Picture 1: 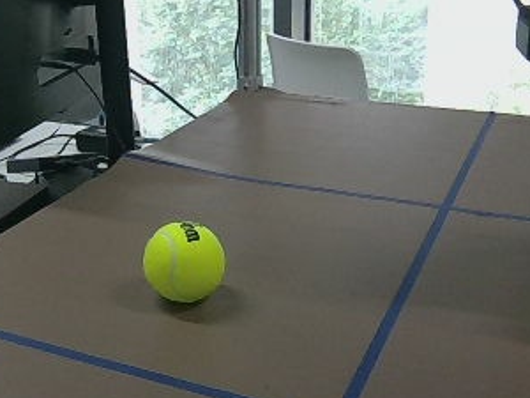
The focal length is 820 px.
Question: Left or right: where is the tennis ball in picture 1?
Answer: left

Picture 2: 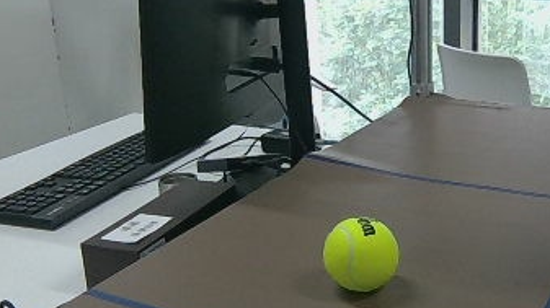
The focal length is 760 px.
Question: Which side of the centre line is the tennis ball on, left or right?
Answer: right

